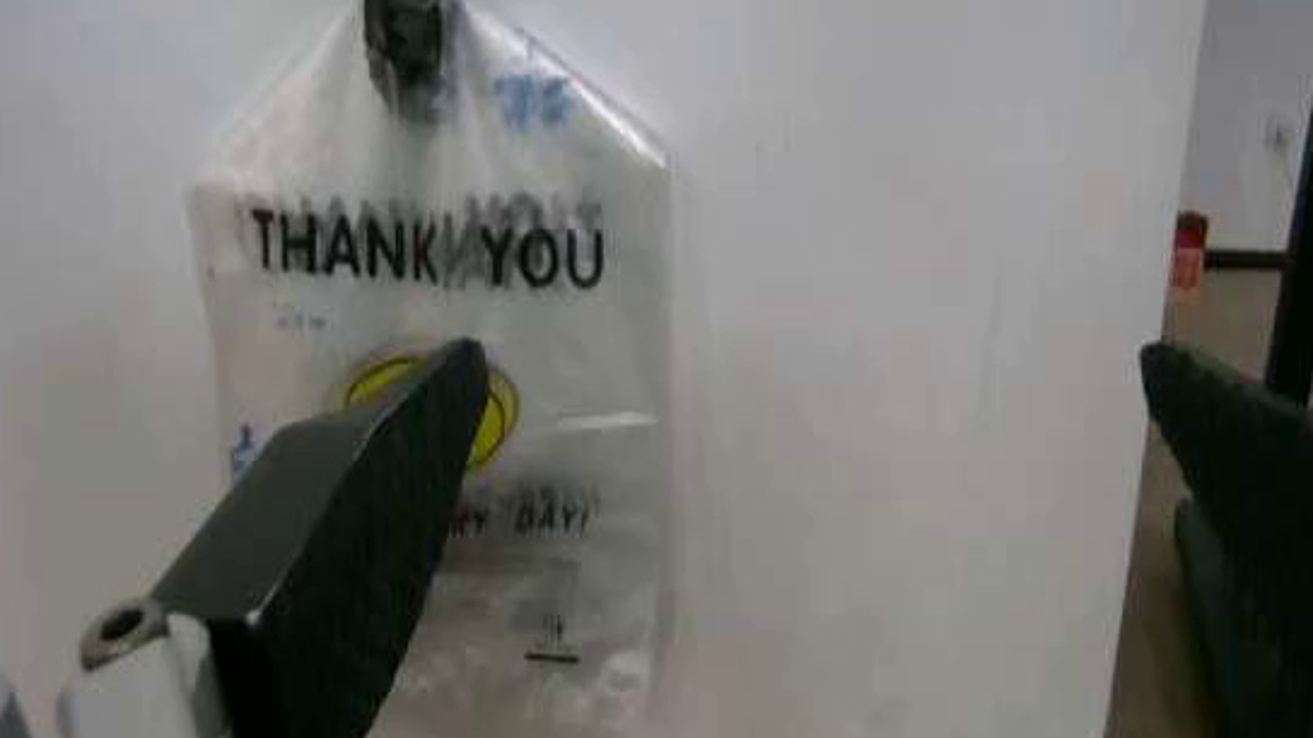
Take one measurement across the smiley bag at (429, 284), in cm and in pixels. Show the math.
Physical size ≈ 32.1 cm
Edge pixels: (200, 283), (664, 287)
Size in pixels = √((664 - 200)² + (287 - 283)²) = 464 px
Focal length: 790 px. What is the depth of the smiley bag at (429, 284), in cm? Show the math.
Depth = focal length × physical size / size in pixels = 790 × 32.1 / 464 = 54.7 cm
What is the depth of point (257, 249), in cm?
51.7
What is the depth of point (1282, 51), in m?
2.48
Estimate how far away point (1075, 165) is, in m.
0.52
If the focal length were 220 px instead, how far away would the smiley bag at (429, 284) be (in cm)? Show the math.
Depth = focal length × physical size / size in pixels = 220 × 32.1 / 464 = 15.2 cm
